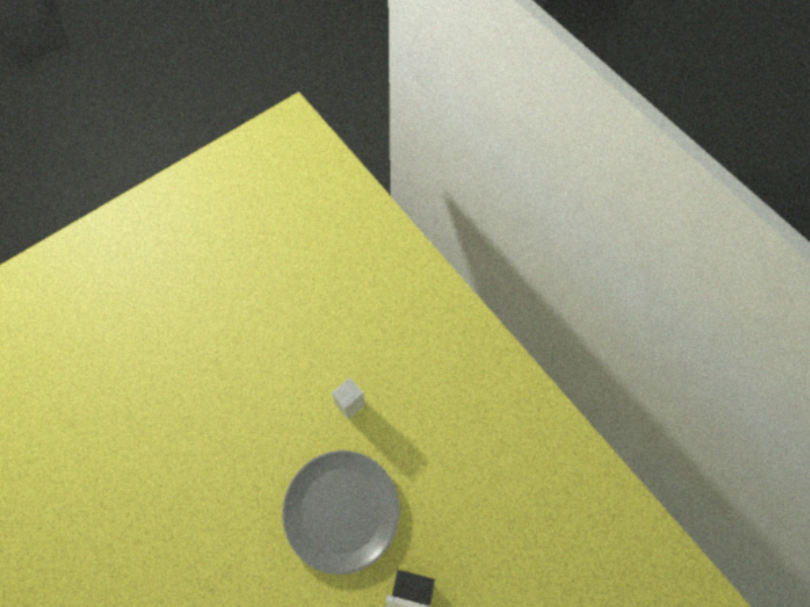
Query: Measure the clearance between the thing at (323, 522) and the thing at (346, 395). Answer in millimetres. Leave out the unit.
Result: 49
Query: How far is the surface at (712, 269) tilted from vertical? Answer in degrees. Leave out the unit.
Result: 0
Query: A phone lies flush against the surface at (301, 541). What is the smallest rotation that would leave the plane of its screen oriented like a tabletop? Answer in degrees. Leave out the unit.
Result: 24
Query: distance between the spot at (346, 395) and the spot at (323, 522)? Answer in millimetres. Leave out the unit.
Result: 187
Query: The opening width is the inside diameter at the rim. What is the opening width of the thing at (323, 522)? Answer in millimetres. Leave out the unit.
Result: 163
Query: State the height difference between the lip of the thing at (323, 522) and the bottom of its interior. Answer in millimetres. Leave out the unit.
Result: 11
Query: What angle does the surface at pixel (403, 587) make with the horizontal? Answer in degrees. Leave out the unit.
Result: 0
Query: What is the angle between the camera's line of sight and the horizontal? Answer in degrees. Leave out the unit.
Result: 68
